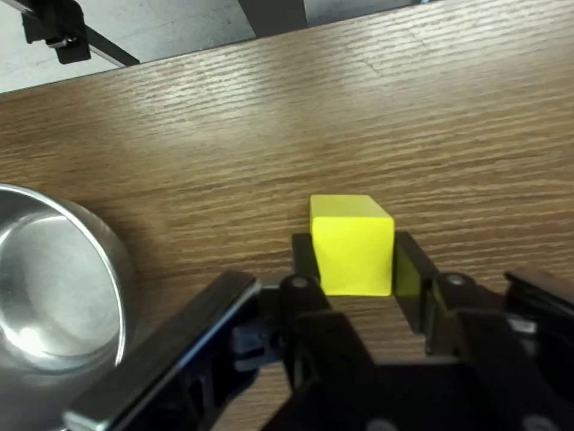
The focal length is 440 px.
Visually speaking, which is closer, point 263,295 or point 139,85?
point 263,295

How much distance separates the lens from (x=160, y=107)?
0.769 ft

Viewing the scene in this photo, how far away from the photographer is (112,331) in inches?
9.94

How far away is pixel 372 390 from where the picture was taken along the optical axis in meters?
0.078

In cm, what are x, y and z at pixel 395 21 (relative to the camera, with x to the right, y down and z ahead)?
(5.4, -9.6, 22.0)

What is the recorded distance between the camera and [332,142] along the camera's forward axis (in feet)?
0.737

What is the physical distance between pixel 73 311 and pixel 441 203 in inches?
8.40

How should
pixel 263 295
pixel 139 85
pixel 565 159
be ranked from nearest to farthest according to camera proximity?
pixel 263 295, pixel 565 159, pixel 139 85

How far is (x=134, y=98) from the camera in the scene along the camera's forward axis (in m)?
0.235

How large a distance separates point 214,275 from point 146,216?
0.162 ft

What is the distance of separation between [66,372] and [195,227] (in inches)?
4.34

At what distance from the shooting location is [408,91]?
221 millimetres

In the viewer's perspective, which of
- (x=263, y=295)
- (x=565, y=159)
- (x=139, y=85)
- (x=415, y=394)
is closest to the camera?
(x=415, y=394)

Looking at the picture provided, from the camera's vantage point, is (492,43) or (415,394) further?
(492,43)

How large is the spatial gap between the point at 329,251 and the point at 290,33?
0.395 feet

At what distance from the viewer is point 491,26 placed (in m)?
0.215

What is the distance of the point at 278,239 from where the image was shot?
0.767 ft

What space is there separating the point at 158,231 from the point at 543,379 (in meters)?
0.198

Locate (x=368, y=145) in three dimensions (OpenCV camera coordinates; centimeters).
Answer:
(4.1, -3.6, 22.3)

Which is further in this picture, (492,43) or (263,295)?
(492,43)

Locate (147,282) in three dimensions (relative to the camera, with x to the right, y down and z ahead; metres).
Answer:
(-0.078, 0.037, 0.245)

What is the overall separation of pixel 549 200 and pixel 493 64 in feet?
0.235

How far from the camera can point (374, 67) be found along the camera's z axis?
0.222 metres
